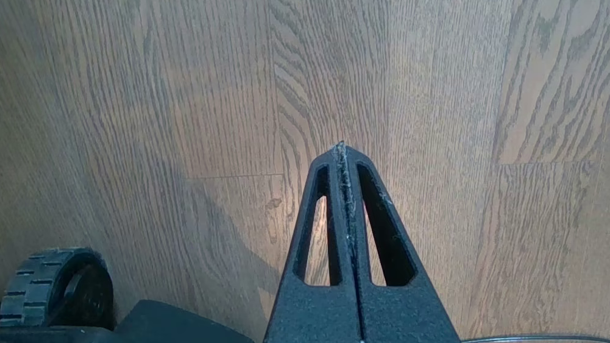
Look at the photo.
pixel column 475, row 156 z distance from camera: 456 millimeters
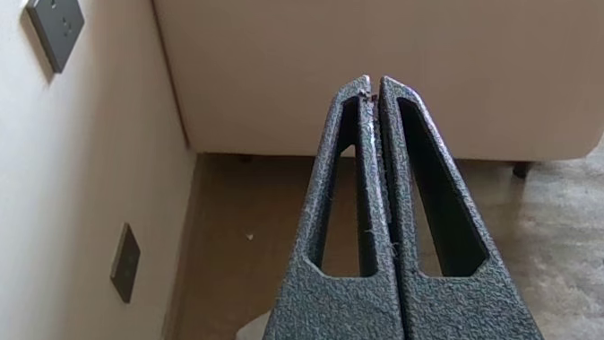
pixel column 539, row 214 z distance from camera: 1294 millimeters
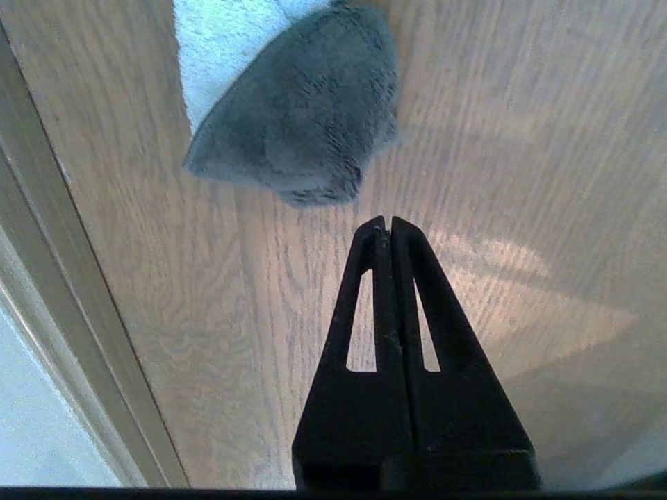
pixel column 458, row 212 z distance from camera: 290 millimeters
